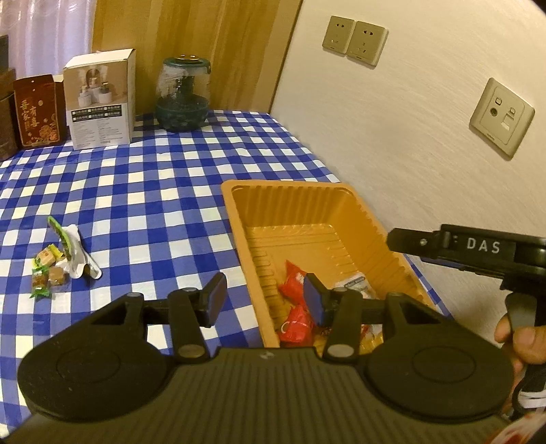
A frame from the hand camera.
Query: How far back is the point at x=328, y=81 relative to the point at x=189, y=182, as seen by the camera? Round it.
Result: ~9 cm.
Query: Estimate the camera's range to the point at x=304, y=121. Round it.
Result: ~61 cm.
Query: Distance of the point at x=478, y=204 from the lens? Round it.
Result: ~27 cm.
